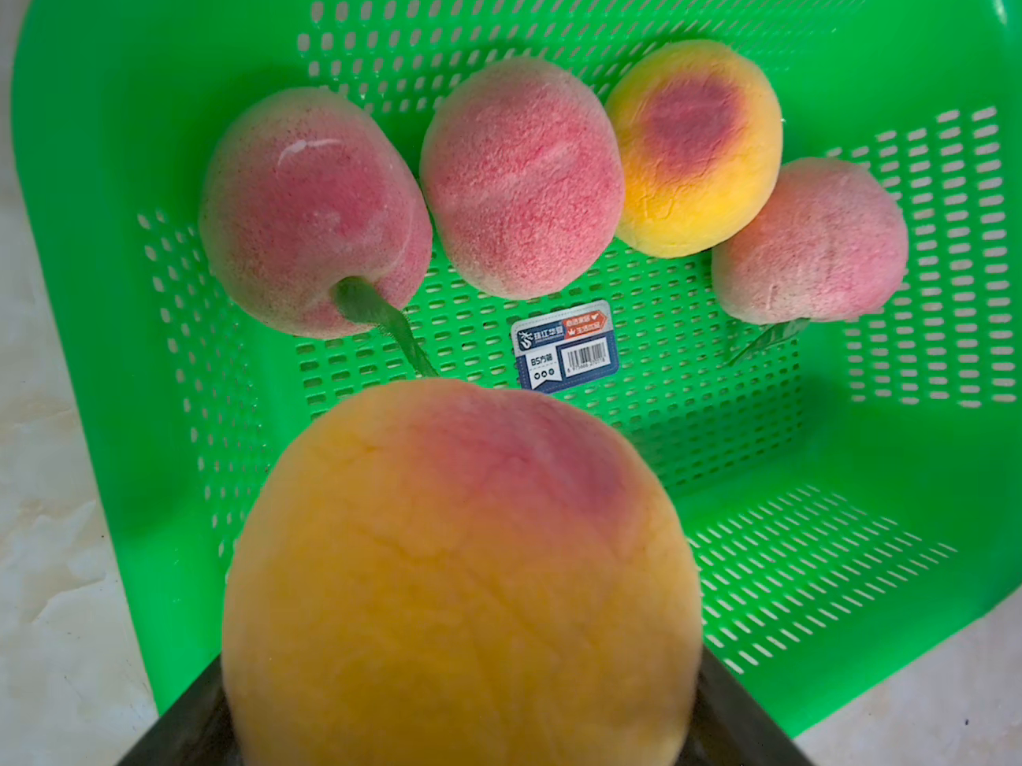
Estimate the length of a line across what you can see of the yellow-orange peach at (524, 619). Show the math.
Actual span ≈ 6.9 cm
Endpoints: (223, 619), (702, 619)
Span in the image = 702 - 223 = 479 px
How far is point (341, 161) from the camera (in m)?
0.143
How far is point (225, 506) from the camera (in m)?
0.141
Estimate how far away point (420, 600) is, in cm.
6.6
